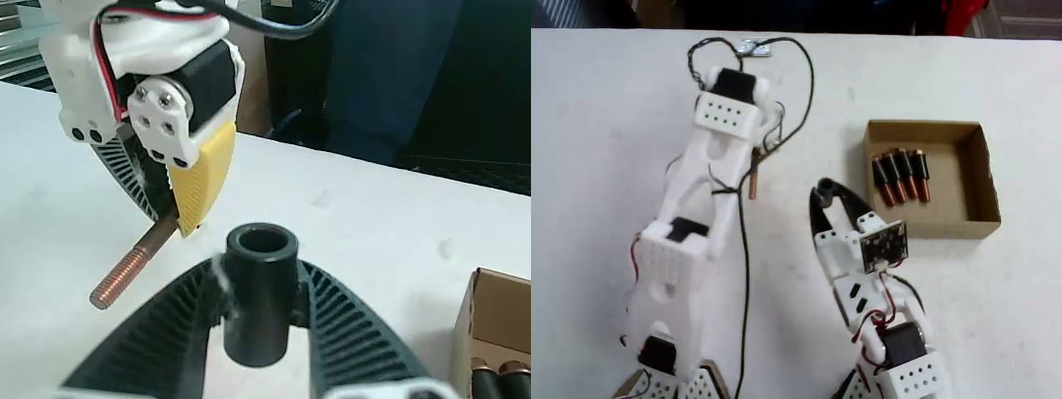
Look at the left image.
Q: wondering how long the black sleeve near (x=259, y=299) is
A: 4.2 centimetres
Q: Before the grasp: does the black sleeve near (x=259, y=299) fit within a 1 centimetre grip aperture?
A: no
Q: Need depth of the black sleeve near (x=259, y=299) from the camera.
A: 11.9 centimetres
